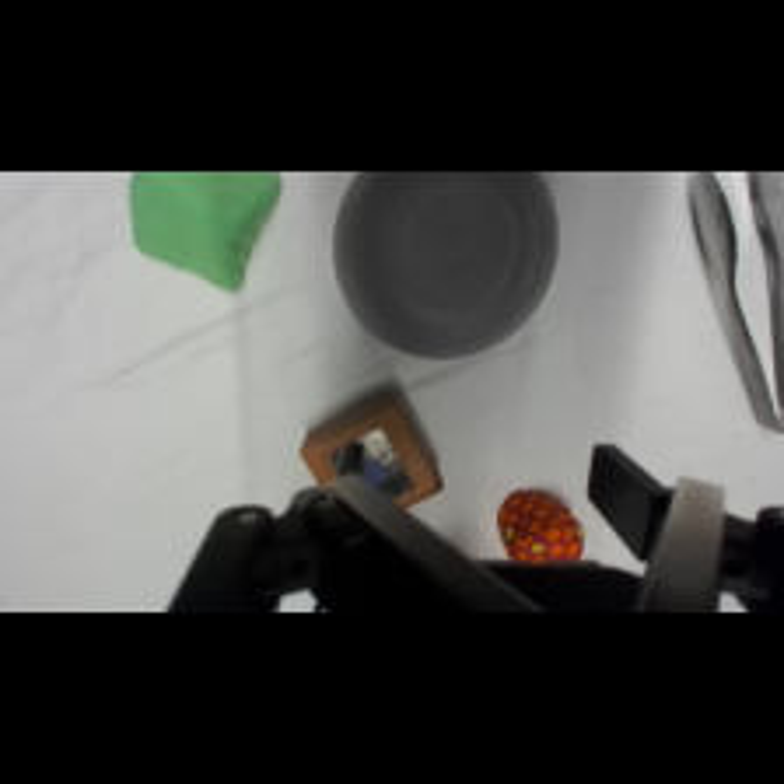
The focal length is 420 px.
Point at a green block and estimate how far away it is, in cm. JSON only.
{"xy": [204, 222], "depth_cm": 28.9}
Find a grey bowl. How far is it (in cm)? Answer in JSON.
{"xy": [446, 260], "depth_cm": 28.0}
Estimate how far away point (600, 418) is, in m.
0.38
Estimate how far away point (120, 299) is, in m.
0.34
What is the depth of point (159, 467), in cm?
38.4
